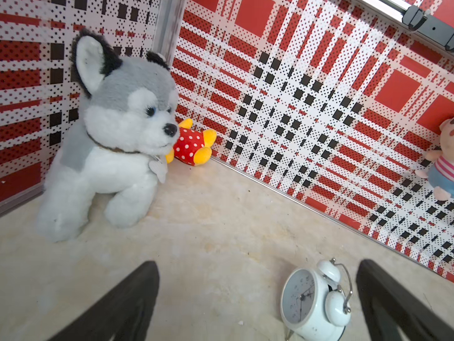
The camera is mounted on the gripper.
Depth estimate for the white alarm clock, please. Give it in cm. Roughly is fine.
About 26 cm.
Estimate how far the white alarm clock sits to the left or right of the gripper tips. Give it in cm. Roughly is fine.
It comes to 7 cm right.
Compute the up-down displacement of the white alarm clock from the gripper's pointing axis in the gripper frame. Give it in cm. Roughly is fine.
Looks like 18 cm down.
